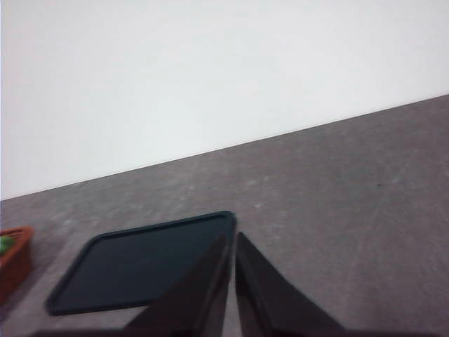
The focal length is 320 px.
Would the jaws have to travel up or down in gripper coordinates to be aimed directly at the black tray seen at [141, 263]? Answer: Go down.
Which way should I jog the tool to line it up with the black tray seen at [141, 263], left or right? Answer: The answer is left.
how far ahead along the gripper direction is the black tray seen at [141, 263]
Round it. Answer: Approximately 0.28 meters.
